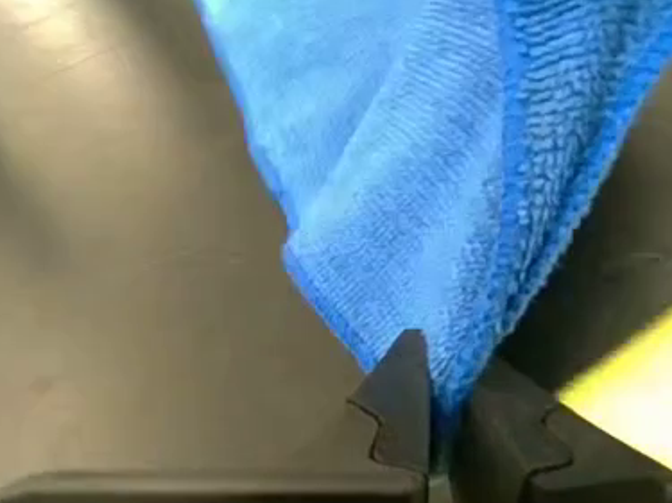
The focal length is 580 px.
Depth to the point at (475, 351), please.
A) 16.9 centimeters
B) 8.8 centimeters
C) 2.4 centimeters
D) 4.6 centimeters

B)

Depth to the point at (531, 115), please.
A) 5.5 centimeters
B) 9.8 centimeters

B)

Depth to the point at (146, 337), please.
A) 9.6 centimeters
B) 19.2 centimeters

B)

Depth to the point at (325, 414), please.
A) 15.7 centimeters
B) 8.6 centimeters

A)

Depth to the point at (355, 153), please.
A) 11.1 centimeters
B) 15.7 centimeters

B)

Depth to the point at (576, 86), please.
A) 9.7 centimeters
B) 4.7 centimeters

A)

